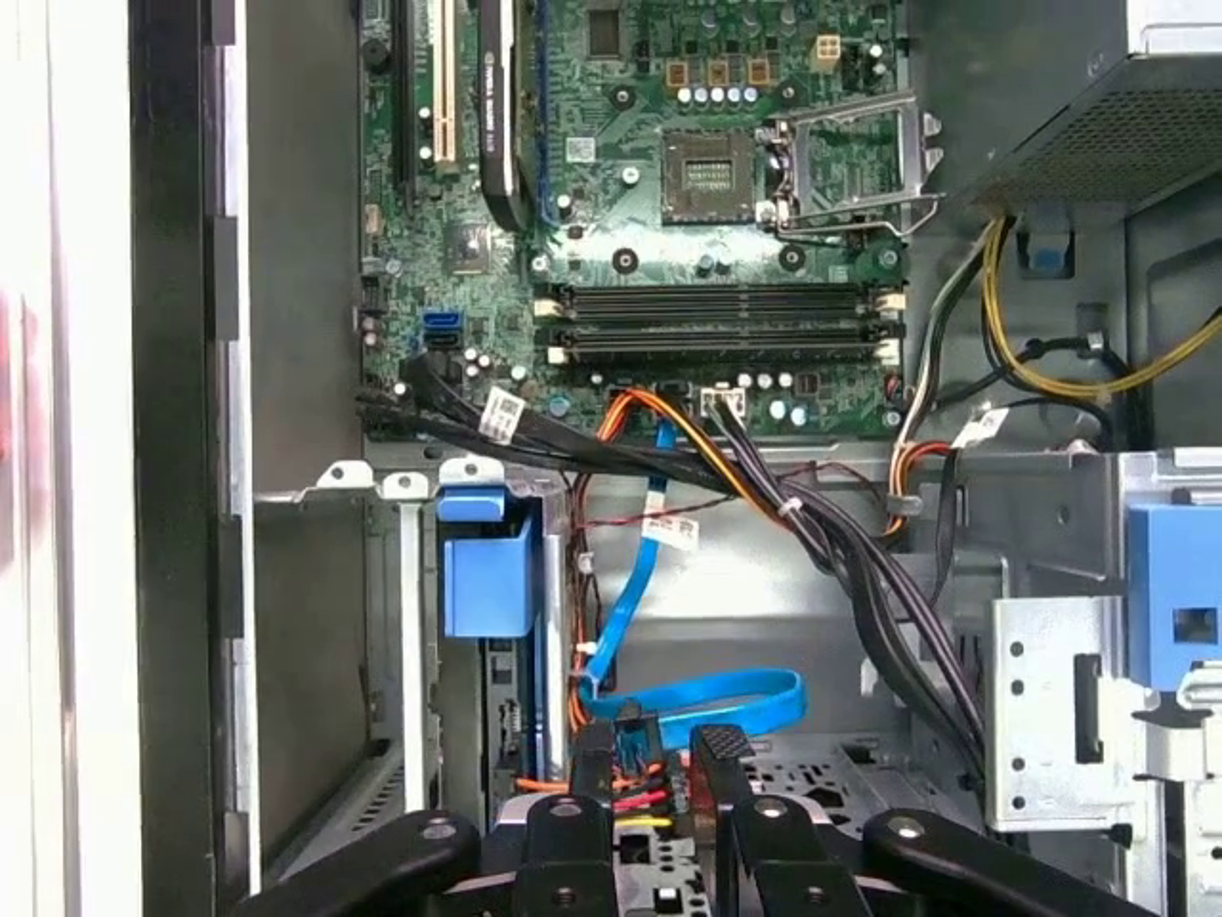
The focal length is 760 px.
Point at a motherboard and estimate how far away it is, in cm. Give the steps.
Location: (604, 180)
Endpoints: (363, 220), (898, 220)
Span in pixels = 898 - 363 = 535 px
Physical span: about 24.1 cm
Distance = focal length * physical span / span in pixels = 760 * 24.1 / 535 = 34.2 cm
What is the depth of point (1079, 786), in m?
0.20
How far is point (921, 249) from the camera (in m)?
0.35
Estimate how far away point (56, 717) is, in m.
0.37
